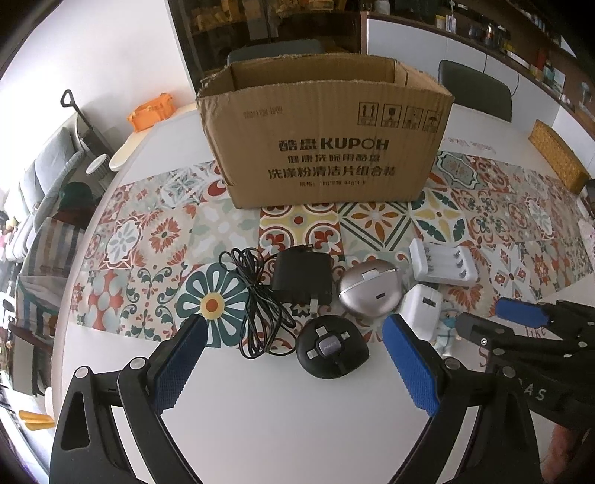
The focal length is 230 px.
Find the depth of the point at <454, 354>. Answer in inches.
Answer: about 6.5 inches
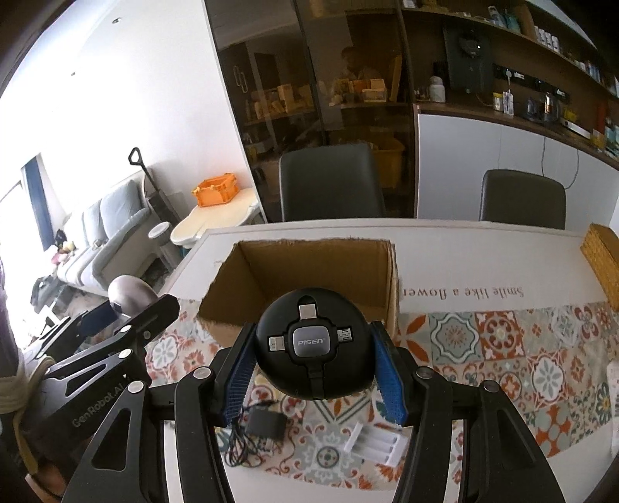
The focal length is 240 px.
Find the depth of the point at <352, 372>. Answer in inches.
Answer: about 3.8 inches
